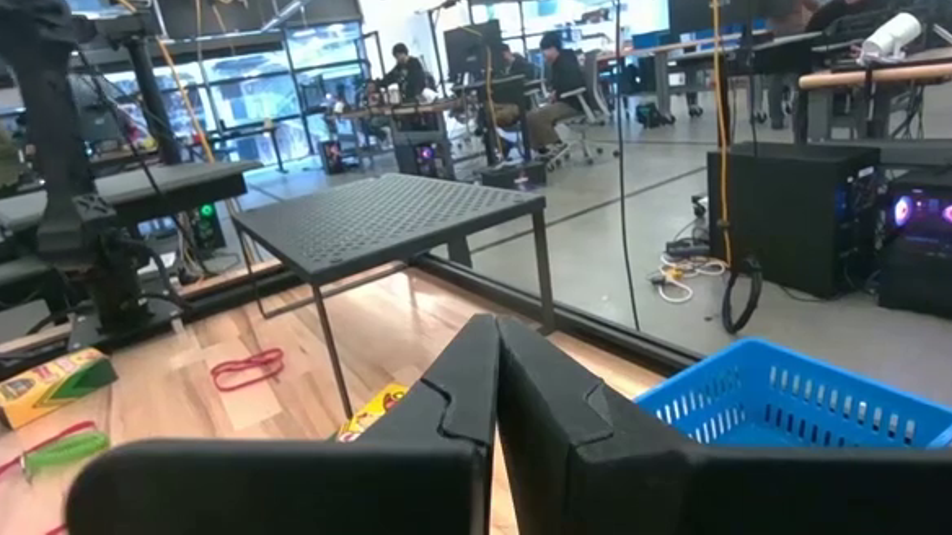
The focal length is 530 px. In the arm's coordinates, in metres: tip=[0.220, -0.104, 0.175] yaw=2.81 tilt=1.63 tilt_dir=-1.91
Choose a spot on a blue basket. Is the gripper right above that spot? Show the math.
Blue basket: at (762, 397)
Spot straight below the gripper: below the image
Error right in the image ≈ 0.164 m
Error up in the image ≈ 0.197 m
Image right, in the arm's axes = (cos(yaw), sin(yaw)) = (cos(2.81), sin(2.81)) = (-0.946, 0.326)
Image up, in the arm's axes = (-sin(yaw), cos(yaw)) = (-0.326, -0.946)
Move = error right × image right + error up × image up = 0.164 × (-0.946, 0.326) + 0.197 × (-0.326, -0.946) = (-0.219, -0.133) m
New position = tip + move = (0.220, -0.104) + (-0.219, -0.133) = (0.001, -0.237) m
Distance to move = √((-0.219)² + (-0.133)²) = 0.256 m
Lined up (within 0.02 m)? 0.256 ≥ 0.02, so no
